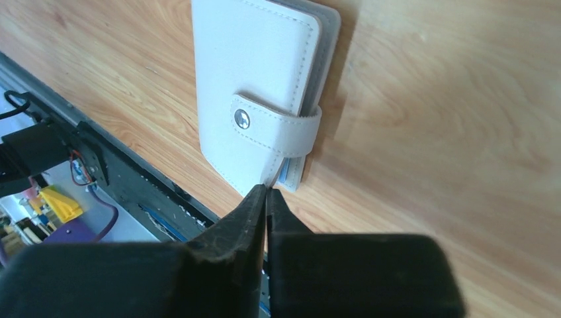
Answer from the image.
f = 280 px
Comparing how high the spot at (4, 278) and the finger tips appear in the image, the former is lower.
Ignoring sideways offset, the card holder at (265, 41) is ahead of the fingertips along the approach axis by 3 cm.
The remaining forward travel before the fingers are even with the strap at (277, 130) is 1 cm.
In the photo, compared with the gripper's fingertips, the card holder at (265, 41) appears higher.
